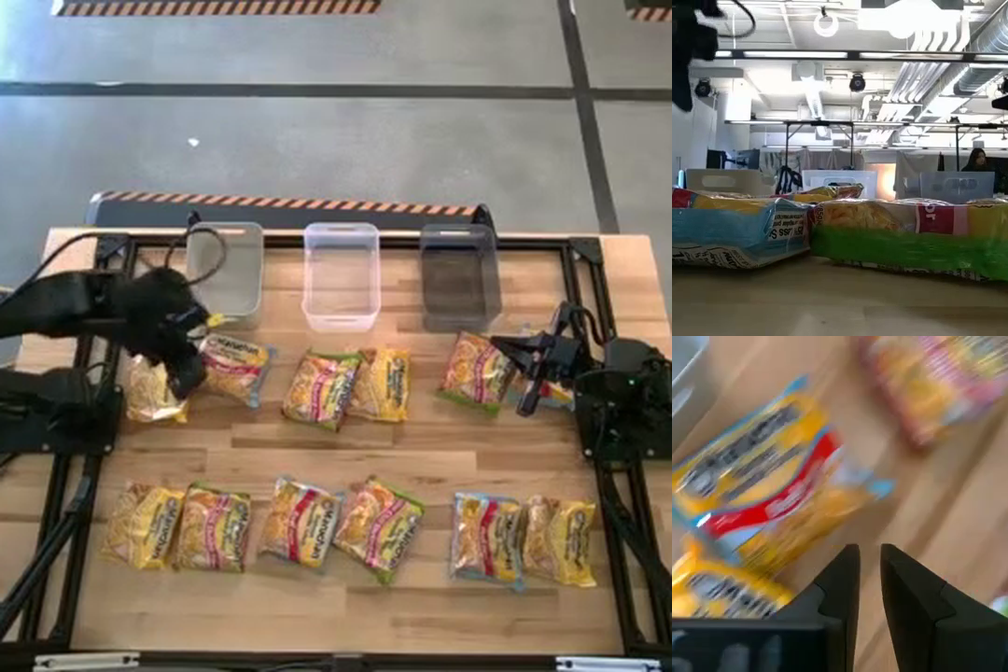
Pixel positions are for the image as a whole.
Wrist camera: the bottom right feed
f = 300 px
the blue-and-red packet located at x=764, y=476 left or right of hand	left
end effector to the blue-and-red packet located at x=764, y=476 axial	11 cm
